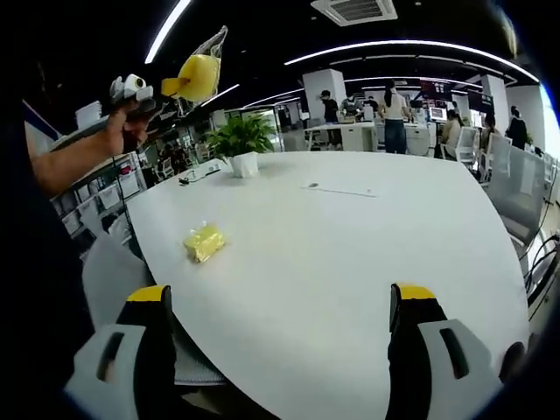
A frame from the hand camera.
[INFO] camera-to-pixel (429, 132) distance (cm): 207
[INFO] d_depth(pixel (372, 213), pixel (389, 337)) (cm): 29
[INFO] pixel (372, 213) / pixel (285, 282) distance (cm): 30
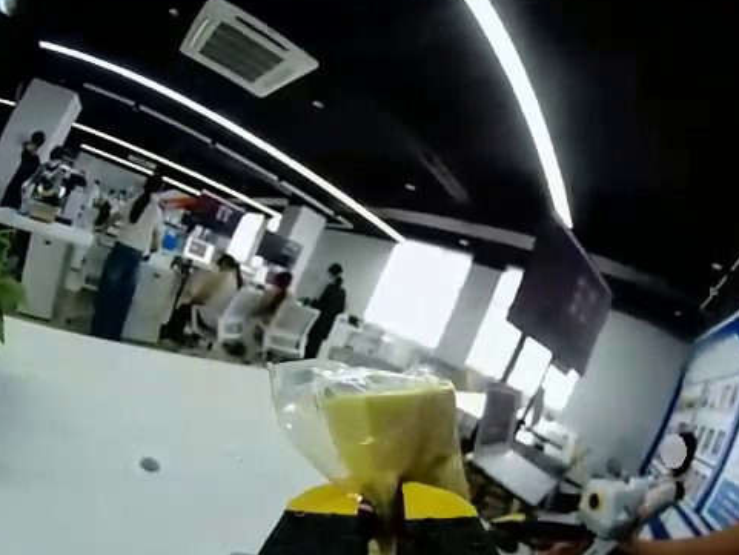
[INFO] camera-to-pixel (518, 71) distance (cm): 123
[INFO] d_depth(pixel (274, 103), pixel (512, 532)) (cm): 271
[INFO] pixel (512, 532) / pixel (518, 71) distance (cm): 173
